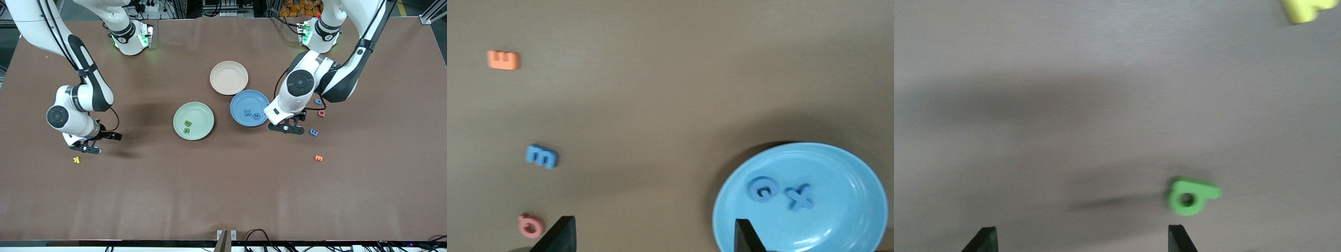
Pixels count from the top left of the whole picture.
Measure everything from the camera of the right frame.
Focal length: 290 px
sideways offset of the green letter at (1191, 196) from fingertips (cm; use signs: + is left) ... -7.2
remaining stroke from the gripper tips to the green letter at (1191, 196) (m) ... 0.034
